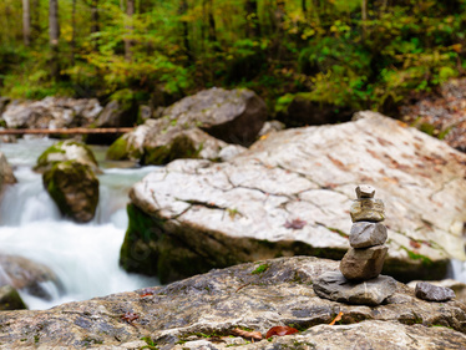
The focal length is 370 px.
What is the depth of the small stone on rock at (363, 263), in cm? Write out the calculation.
Opposite edges: (339, 263), (384, 263)
Real size: about 22.1 cm
Size in the image = 384 - 339 = 45 px
Depth = focal length * real size / size in the image = 370 * 22.1 / 45 = 181.7 cm
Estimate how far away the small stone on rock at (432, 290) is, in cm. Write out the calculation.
Opposite edges: (414, 287), (455, 297)
Real size: about 22.1 cm
Size in the image = sqrt((455 - 414)^2 + (297 - 287)^2) = 42 px
Depth = focal length * real size / size in the image = 370 * 22.1 / 42 = 194.7 cm
